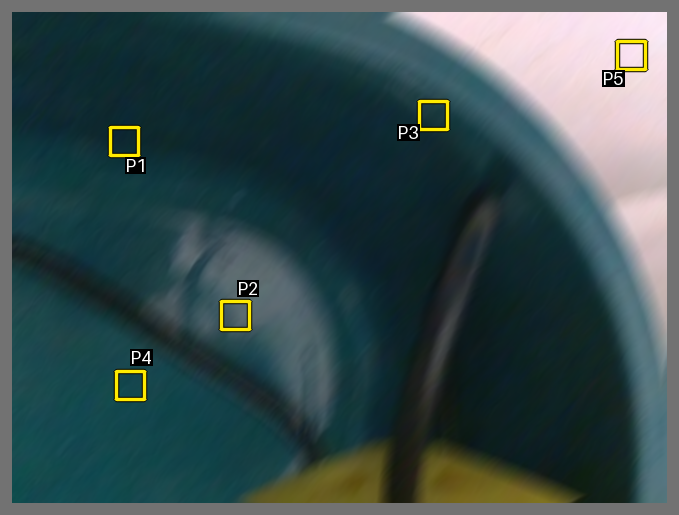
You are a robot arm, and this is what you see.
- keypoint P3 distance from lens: 7.0 centimeters
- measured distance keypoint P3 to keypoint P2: 6.2 centimeters
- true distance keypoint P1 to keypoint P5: 11.9 centimeters
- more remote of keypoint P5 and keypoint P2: Keypoint P5
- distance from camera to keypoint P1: 10.2 centimeters
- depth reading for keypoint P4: 11.5 centimeters
